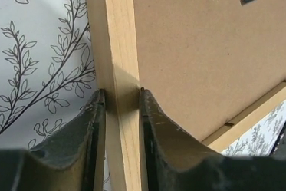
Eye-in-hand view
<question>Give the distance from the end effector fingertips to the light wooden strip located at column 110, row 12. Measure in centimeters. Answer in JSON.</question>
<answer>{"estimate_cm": 5}</answer>
